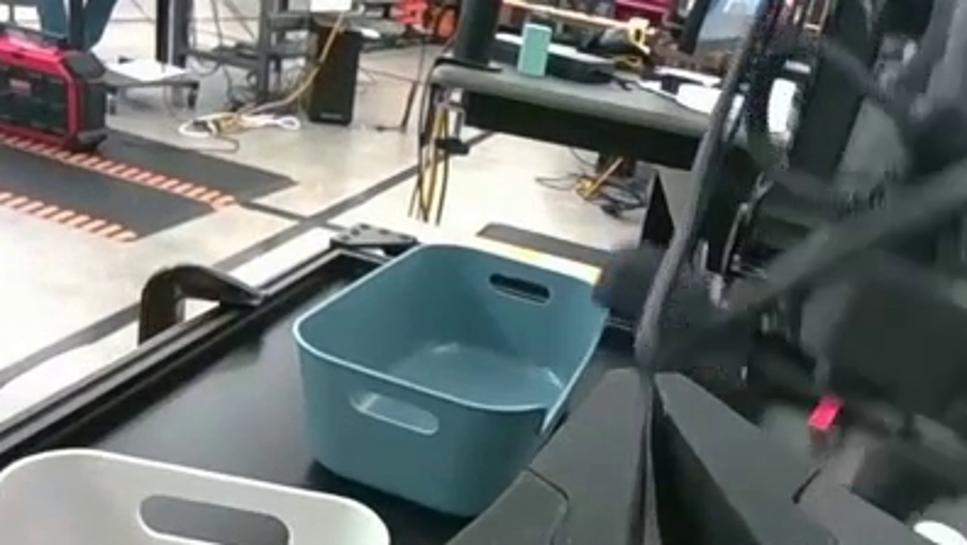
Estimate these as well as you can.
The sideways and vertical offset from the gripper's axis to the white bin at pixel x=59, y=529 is 8 in left and 5 in down.
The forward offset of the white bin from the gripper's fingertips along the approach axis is 6 in.
